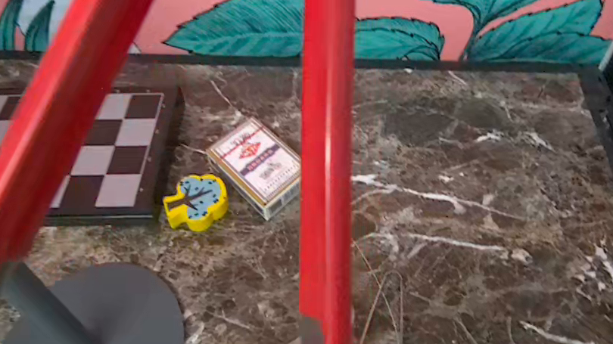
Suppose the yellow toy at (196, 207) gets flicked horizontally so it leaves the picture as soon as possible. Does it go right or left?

Left

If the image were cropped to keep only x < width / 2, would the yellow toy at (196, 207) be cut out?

No

